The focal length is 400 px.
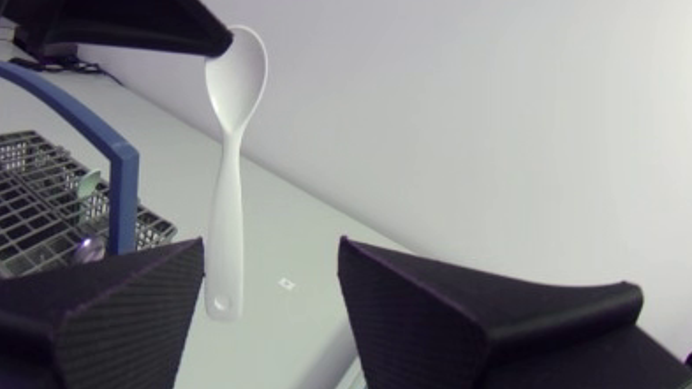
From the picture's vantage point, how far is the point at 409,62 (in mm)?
644

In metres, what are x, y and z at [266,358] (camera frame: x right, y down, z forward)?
(-0.074, 0.169, 0.379)

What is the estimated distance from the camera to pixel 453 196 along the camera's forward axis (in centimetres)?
68.1

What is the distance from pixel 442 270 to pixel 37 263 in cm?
25.2

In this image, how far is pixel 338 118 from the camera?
0.71 metres

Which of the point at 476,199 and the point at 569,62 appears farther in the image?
the point at 476,199

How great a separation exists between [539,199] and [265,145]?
530mm

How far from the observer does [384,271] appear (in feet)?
0.31

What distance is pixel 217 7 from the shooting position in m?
0.74

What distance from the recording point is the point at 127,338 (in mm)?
66

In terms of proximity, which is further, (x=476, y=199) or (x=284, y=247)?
(x=476, y=199)

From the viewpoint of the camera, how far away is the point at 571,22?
530 mm

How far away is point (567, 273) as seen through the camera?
2.100 feet

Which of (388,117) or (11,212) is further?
(388,117)

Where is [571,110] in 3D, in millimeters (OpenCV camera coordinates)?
(375, -123, 573)

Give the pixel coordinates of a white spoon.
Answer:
(231,182)

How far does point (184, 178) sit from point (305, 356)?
375 millimetres

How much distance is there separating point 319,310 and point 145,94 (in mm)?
711
